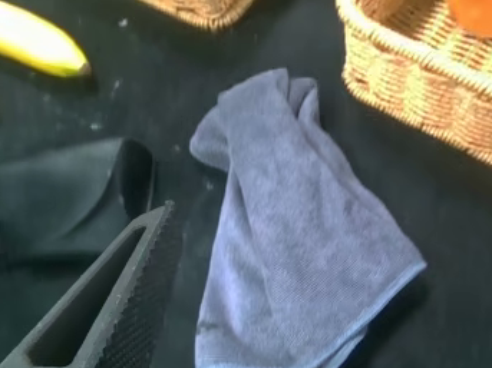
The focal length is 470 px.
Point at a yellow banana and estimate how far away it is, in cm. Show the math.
Pixel: (13, 33)
Opposite edges: (10, 58), (28, 11)
Apparent size = sqrt((28 - 10)**2 + (58 - 11)**2) = 50 px
Real size ~ 3.6 cm
Distance from the camera = focal length * real size / apparent size = 470 * 3.6 / 50 = 33.8 cm
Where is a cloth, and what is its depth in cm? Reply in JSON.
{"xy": [313, 261], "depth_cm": 25.8}
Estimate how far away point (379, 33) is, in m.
0.25
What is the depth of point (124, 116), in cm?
33.2
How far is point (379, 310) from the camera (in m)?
0.25
